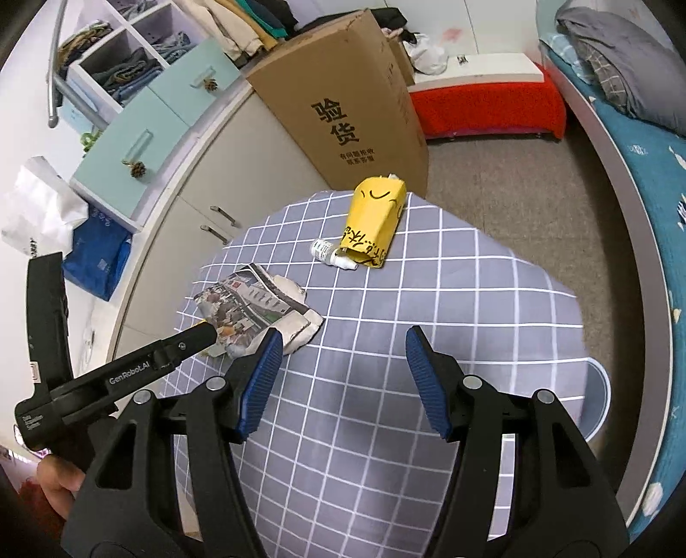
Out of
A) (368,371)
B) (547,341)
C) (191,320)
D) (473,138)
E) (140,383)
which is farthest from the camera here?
(473,138)

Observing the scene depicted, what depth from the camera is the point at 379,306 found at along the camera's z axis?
0.263 m

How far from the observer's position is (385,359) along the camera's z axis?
235 millimetres

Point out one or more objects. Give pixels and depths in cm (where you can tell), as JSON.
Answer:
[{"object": "bottle", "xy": [332, 253]}, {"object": "cloth", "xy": [365, 429], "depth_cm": 21.0}, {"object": "yellow bag", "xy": [375, 223], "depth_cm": 25.3}, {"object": "newspaper", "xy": [257, 313], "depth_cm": 29.3}]

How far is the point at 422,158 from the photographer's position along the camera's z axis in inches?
43.62

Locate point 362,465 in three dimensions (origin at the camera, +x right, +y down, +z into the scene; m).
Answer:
(0.016, 0.186, 0.192)

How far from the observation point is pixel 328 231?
34.0cm

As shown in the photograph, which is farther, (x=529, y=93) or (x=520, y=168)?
(x=520, y=168)

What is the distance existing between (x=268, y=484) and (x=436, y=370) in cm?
27.7

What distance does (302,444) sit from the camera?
0.225 m

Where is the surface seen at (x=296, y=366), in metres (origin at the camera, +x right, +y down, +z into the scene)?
(-0.054, 0.113, 0.273)

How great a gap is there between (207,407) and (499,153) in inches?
56.38

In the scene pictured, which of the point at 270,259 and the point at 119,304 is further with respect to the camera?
the point at 119,304

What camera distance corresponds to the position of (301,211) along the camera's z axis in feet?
1.258

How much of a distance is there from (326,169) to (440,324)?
105.5cm

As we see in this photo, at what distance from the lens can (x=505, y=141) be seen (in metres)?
1.088

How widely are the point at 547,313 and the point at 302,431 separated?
26.3 centimetres

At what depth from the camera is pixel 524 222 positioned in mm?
892
